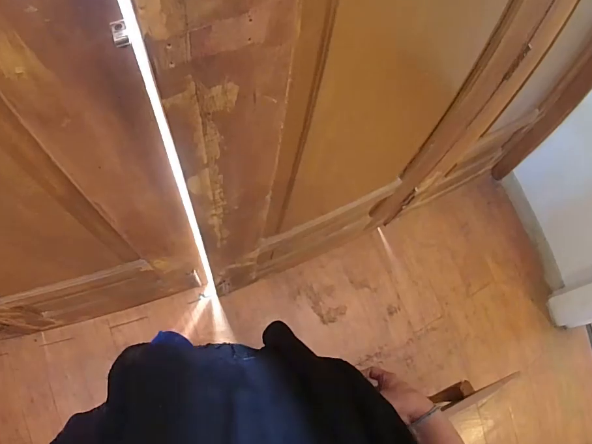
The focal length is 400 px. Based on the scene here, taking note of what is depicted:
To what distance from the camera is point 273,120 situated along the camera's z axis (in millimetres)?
441

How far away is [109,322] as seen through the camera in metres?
1.317

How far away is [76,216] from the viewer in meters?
0.539

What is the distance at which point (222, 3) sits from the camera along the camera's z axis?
25.0cm

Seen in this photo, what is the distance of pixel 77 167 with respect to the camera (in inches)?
16.81

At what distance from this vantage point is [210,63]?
0.304 metres

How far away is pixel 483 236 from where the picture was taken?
162.2 cm

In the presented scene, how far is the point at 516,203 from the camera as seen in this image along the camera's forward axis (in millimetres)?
1628

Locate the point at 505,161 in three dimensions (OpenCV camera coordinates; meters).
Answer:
(0.922, -0.210, 1.548)

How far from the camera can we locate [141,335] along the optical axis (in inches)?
51.41

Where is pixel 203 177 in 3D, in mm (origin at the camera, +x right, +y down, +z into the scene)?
(-116, -56, 490)

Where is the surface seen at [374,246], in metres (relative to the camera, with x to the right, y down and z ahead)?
(0.312, 0.100, 1.571)

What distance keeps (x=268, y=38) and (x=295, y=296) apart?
1.225 m
